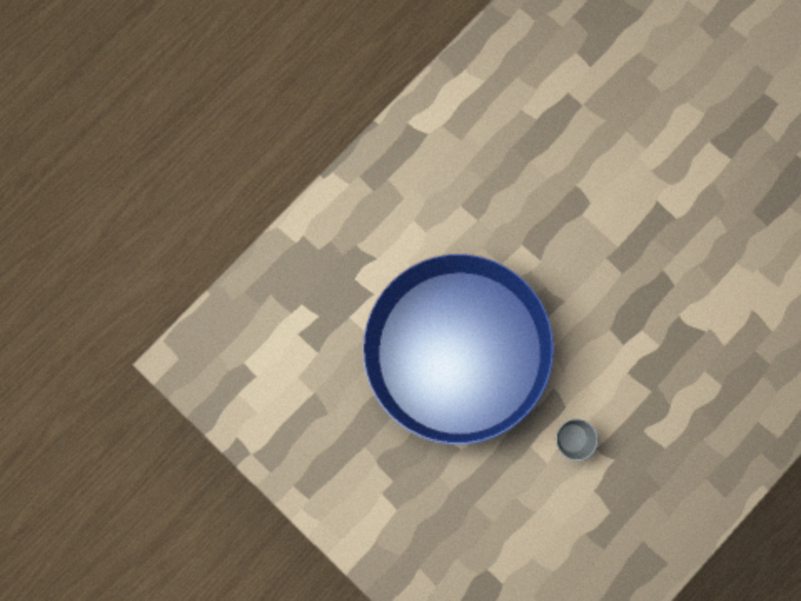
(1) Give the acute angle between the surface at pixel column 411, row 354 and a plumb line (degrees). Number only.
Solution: 90
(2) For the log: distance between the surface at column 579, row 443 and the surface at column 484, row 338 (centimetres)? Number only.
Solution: 18.6
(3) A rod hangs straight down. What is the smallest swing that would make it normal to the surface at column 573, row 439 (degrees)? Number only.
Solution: 1
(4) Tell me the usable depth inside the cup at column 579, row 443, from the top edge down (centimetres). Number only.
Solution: 4.7
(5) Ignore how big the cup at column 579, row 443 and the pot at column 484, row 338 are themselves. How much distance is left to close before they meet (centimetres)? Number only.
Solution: 4.5
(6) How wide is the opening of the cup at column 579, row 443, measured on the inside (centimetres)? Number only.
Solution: 4.9
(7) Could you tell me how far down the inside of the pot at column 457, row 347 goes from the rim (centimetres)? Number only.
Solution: 9.2
